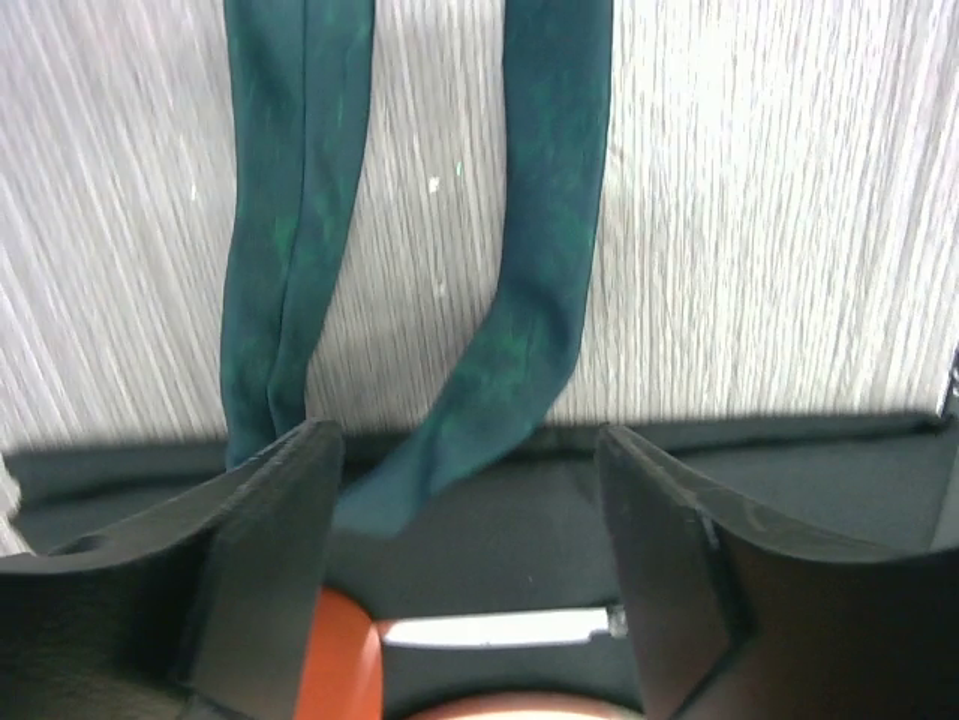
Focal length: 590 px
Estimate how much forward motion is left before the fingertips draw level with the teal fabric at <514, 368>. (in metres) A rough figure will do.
0.05m
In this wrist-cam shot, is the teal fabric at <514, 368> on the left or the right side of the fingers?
right
